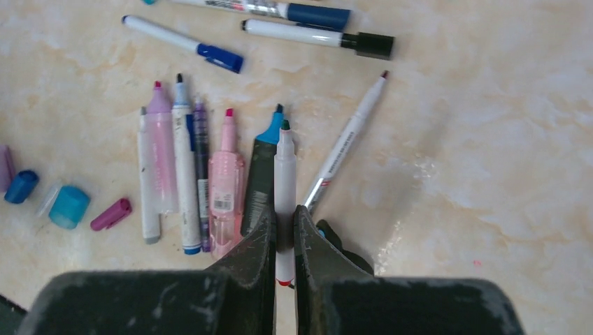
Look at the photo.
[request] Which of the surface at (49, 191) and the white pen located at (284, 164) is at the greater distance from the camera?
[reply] the surface at (49, 191)
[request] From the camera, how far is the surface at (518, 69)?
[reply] about 18.0 centimetres
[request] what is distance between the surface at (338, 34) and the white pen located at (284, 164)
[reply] about 11.8 centimetres
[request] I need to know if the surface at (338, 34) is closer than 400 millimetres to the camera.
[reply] yes
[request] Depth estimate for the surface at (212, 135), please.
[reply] about 23.3 centimetres
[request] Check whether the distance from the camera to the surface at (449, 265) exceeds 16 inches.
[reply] no
